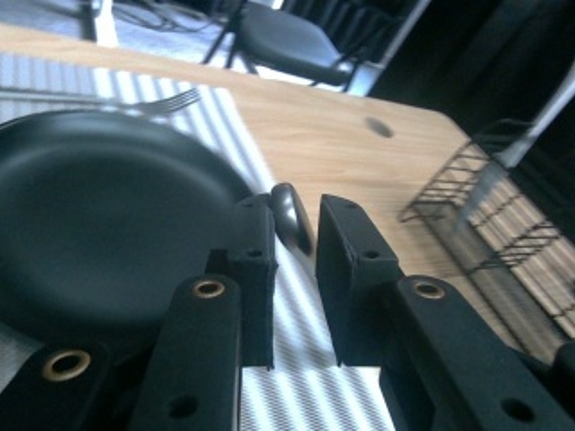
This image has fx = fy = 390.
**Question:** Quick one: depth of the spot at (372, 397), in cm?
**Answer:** 27.6

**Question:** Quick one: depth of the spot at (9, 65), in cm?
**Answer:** 33.5

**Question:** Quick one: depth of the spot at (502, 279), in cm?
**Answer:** 45.9

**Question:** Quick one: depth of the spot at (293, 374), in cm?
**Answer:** 26.0

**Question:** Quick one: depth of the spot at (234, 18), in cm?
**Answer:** 108.5

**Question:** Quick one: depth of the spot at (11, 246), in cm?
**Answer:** 21.9

